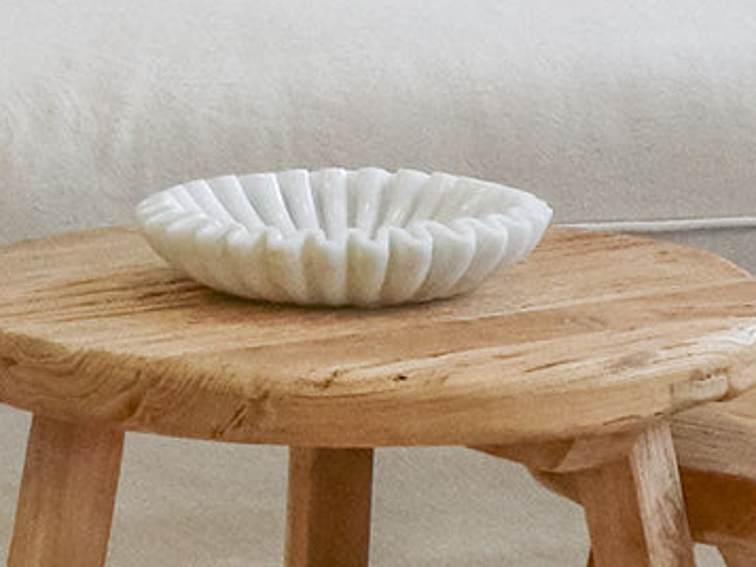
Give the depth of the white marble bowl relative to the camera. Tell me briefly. Around 7.4 ft.
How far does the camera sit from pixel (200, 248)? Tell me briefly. 7.4 ft.
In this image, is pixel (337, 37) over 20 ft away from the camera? Nope
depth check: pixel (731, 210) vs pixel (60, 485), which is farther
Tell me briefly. Pixel (731, 210).
